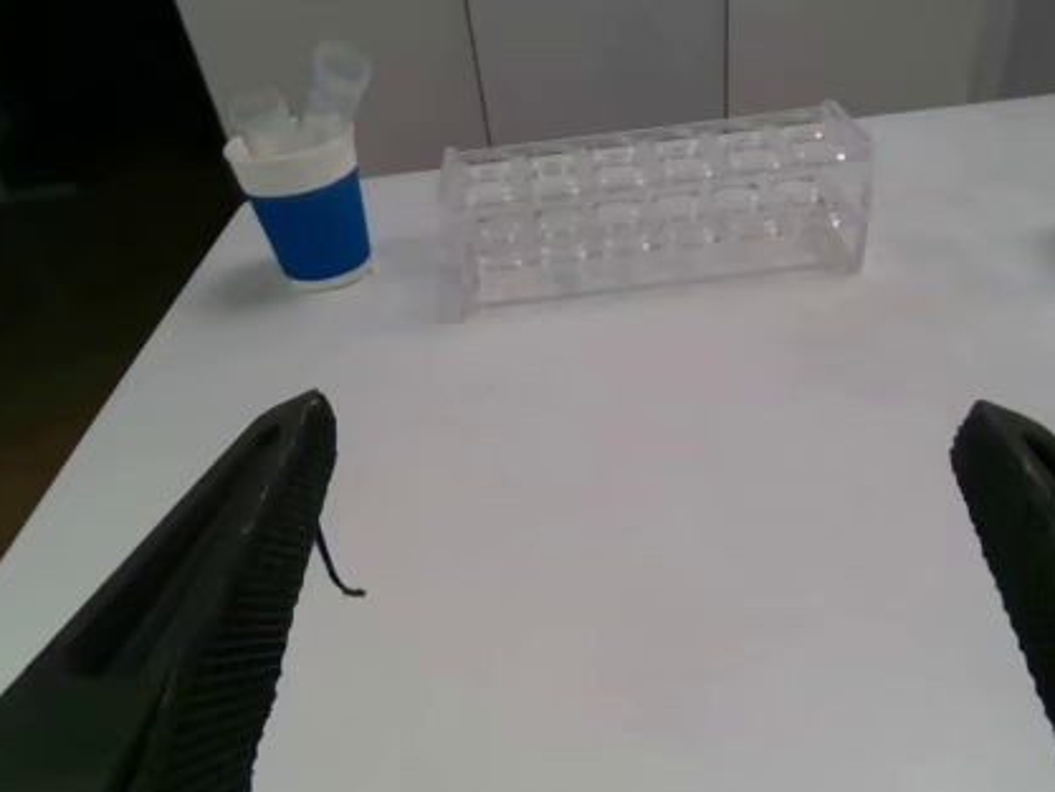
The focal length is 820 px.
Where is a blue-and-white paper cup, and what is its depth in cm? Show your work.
Location: (297, 185)
Edges: (289, 154), (310, 289)
Apparent size = √((310 - 289)² + (289 - 154)²) = 137 px
True size ≈ 8.5 cm
Distance = focal length × true size / apparent size = 820 × 8.5 / 137 = 50.9 cm
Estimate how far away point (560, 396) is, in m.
0.41
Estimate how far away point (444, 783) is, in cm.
26.4
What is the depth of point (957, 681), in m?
0.27
